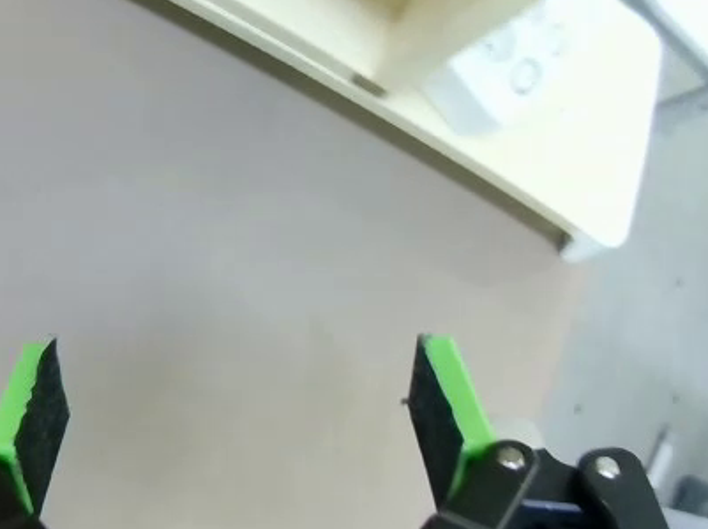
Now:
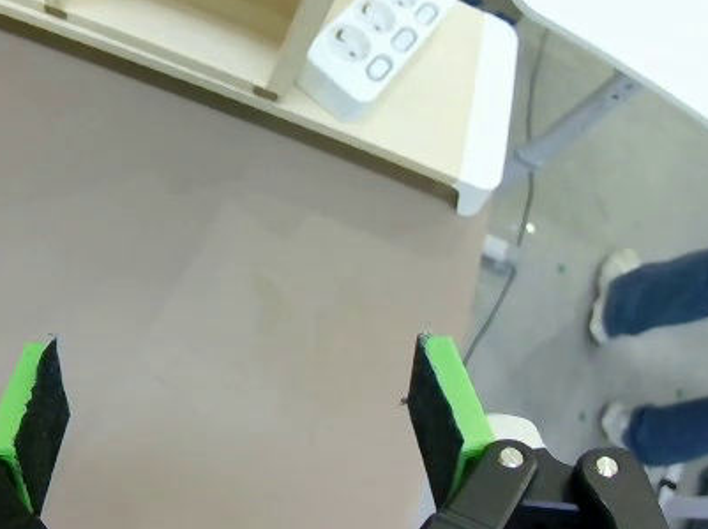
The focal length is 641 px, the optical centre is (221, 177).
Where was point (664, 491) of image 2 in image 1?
hidden
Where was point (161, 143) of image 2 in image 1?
[210, 126]
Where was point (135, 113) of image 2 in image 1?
[178, 78]
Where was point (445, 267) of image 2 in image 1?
[537, 326]
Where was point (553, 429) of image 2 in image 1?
[548, 418]
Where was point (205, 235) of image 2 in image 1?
[256, 263]
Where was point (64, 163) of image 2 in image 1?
[74, 140]
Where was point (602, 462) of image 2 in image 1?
on the gripper
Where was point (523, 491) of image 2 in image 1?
on the gripper
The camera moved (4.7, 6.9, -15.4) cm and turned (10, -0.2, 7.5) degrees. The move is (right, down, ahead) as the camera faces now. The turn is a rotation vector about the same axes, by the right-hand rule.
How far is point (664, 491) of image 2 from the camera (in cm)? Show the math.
Match in image 1: hidden, so can't triangulate
Estimated depth: about 135.0 cm
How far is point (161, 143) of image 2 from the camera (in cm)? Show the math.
Match in image 1: (210, 126)
Lens distortion: small
Corrected for the turn = (210, 126) rotated by (-10, 0.2, -7.5) degrees = (213, 240)
Shift in y = 240 - 143 = 97 px
Pixels from centre = 240 - 177 = 63 px
Depth = (focal length * move down - pixels from centre * move ahead) / shift = (641 * 6.9 - 63 * (-15.4)) / 97 = (4422.9 - (-970.2)) / 97 = 5393.1 / 97 = 55.6 cm
